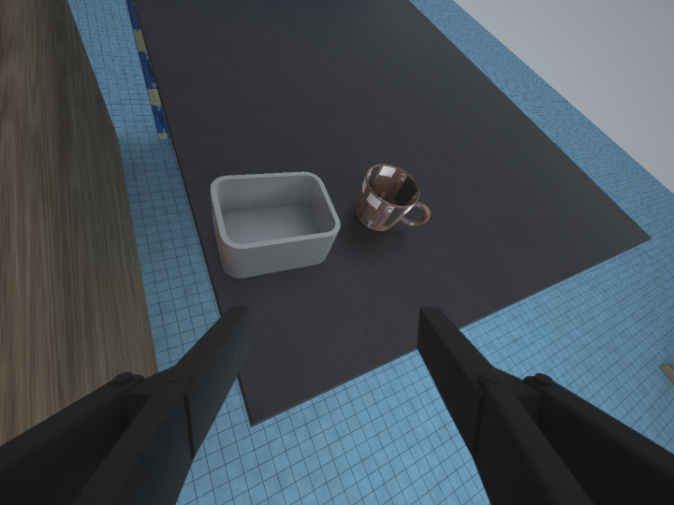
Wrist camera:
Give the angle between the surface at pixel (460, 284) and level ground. ~0°
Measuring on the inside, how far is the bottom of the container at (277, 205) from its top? ~2.7 inches
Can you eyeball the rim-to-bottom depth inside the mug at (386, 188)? ~2.8 inches
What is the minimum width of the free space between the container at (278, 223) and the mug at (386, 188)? ~2.8 inches
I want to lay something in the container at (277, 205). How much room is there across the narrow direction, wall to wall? ~4.1 inches
